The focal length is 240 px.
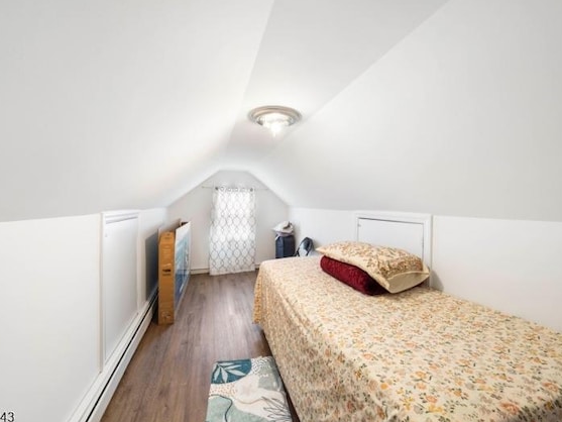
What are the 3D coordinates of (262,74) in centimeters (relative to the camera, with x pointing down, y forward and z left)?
(-70, 122, 9)

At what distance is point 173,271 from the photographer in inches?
102

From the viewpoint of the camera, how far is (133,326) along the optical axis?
217cm

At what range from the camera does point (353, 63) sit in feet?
3.61

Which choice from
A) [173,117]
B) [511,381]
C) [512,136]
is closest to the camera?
[511,381]

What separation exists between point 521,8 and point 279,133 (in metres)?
1.65

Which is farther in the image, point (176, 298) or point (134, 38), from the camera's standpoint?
point (176, 298)

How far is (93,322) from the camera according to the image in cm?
149

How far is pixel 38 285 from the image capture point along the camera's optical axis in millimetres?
1026

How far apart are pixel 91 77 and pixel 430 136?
1379 millimetres

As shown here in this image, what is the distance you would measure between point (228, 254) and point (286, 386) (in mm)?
3110

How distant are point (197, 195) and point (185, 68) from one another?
371 cm

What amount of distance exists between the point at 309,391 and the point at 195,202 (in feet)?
12.4

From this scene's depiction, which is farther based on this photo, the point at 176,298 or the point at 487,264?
the point at 176,298

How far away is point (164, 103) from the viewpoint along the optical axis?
1.04 metres

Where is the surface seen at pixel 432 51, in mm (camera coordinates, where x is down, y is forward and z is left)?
(-610, 907, -582)

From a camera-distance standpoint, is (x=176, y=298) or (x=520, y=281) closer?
(x=520, y=281)

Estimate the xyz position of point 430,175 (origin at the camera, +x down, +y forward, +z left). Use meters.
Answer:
(-0.21, 1.40, -0.89)

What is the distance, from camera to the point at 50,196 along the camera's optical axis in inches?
38.2

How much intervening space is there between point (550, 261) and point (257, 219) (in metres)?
4.01

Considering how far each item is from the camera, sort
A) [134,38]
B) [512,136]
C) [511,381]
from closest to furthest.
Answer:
[134,38] < [511,381] < [512,136]

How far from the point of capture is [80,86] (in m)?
0.63

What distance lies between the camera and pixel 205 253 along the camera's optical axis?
4490 millimetres
